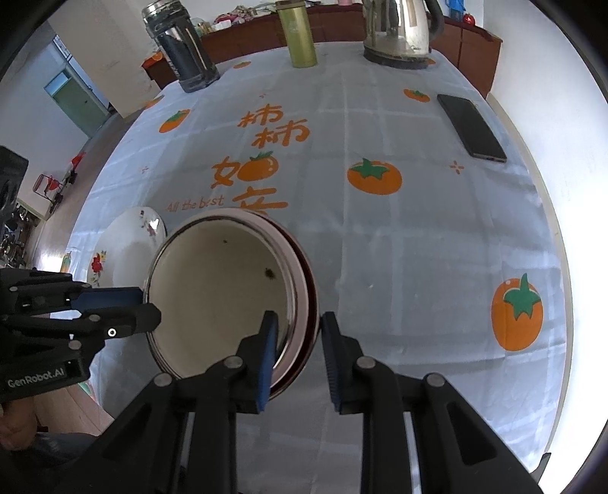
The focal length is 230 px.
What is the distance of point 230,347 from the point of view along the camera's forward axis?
15.4 cm

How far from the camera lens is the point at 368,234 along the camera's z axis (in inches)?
8.77

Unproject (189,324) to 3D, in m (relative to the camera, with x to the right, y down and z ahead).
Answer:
(-0.080, 0.048, 0.154)

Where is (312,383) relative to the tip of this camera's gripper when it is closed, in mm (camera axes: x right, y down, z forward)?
(13, 72, 54)

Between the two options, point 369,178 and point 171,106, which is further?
point 171,106

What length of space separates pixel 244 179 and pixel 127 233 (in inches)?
7.47

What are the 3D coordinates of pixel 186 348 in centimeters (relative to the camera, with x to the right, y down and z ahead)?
(-7.8, 6.2, 14.3)

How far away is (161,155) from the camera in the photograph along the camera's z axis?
37.1cm

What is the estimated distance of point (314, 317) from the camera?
0.384 feet

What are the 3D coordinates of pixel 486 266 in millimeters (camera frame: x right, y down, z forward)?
(196, 6, 182)

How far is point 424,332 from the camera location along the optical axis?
0.178 meters

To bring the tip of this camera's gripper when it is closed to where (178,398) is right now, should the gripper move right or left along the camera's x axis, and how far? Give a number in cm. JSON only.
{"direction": "left", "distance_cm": 4.4}

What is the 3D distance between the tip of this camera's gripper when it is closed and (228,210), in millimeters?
82

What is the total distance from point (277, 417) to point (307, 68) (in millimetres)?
619

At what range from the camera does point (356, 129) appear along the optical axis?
28.2cm

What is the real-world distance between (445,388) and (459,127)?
363 millimetres

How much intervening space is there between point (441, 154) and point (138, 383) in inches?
19.42

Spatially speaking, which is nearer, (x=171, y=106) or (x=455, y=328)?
(x=455, y=328)

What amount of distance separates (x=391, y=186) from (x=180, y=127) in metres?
0.442

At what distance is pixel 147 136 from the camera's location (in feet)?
1.435

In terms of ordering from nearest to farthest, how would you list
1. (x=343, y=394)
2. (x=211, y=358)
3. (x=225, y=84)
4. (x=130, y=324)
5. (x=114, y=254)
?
(x=343, y=394)
(x=130, y=324)
(x=211, y=358)
(x=114, y=254)
(x=225, y=84)

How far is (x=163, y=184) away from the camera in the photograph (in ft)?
1.083

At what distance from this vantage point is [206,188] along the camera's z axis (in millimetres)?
298

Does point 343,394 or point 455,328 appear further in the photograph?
point 455,328

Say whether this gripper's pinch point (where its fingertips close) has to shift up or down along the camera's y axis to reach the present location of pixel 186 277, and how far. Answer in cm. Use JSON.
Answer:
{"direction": "up", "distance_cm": 2.4}

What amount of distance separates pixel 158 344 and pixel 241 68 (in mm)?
687

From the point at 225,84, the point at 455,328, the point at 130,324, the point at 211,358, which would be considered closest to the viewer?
the point at 130,324
